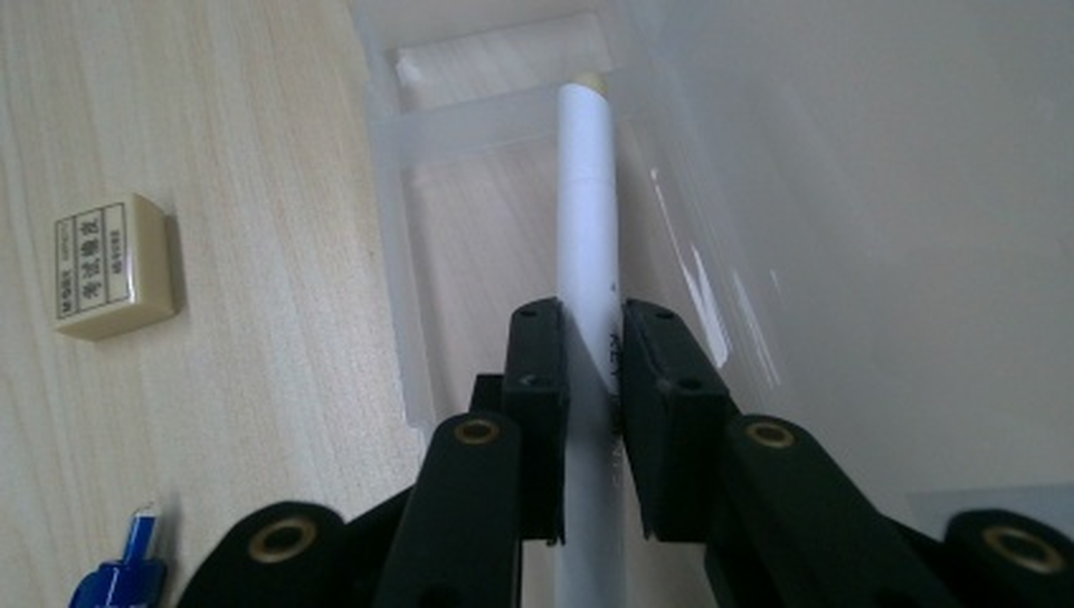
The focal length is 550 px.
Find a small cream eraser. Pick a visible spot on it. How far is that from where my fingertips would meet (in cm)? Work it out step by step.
Where the fingertips would meet: pixel (579, 336), depth ≈ 11.2 cm
Small cream eraser: pixel (112, 272), depth ≈ 13.3 cm
Ahead = object depth - fingertip depth = 13.3 - 11.2 = 2.1 cm
Right of the fingertips ≈ -11.2 cm
Down from the fingertips ≈ -1.4 cm
Straight-line distance = √(ahead² + right² + down²) = √(2.1² + (-11.2)² + (-1.4)²) = 11.5 cm
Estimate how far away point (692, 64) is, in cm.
15.9
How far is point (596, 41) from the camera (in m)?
0.164
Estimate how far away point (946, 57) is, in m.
0.156
